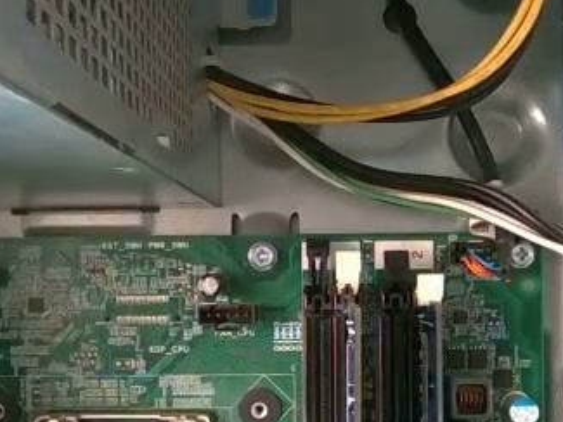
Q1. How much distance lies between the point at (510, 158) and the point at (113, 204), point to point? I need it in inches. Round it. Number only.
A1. 5

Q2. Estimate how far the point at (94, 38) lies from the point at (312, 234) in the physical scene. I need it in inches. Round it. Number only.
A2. 4

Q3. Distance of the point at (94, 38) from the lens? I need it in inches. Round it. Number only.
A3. 4

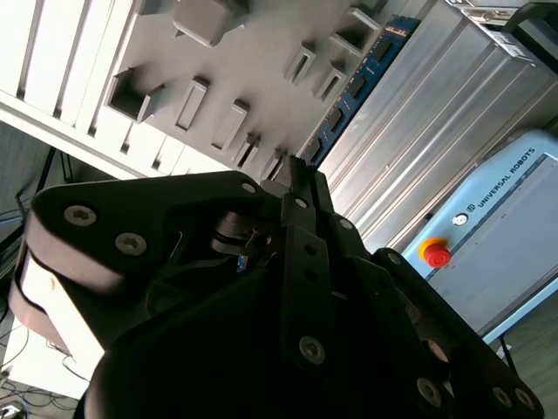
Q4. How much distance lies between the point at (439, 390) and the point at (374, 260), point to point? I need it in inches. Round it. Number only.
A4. 2

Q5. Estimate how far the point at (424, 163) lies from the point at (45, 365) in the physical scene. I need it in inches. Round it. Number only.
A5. 86

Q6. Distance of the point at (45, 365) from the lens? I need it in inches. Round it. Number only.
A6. 72

